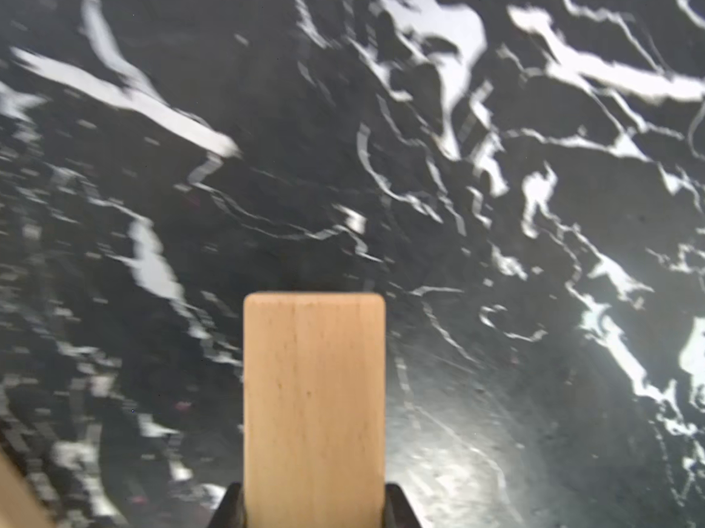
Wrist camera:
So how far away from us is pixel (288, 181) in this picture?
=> 14.2 centimeters
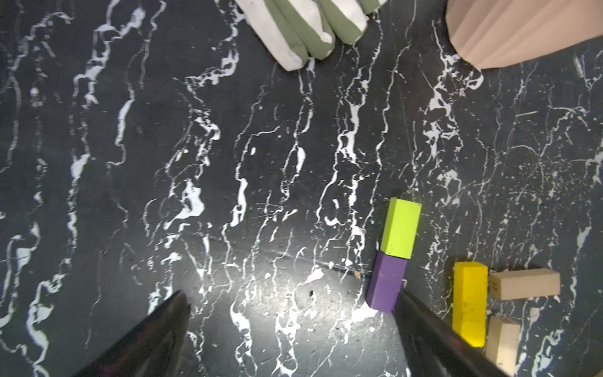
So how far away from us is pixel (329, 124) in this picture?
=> 24.3 centimeters
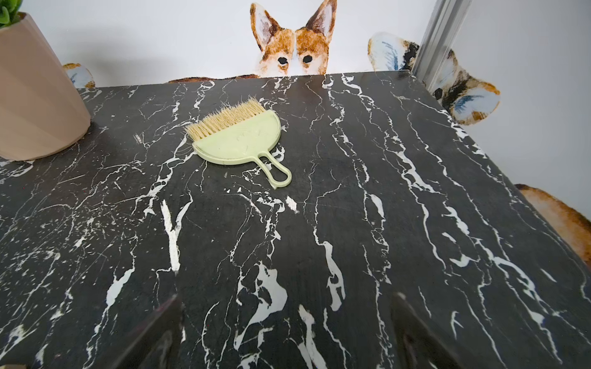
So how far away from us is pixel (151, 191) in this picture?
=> 22.9 centimeters
